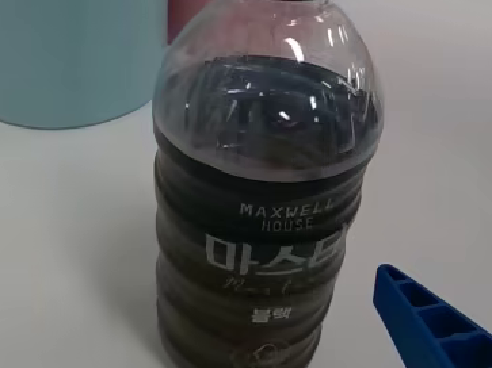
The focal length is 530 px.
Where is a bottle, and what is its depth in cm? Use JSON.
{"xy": [267, 125], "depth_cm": 13.7}
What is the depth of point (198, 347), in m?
0.193
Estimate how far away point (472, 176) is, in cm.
31.2
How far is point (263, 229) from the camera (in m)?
0.148
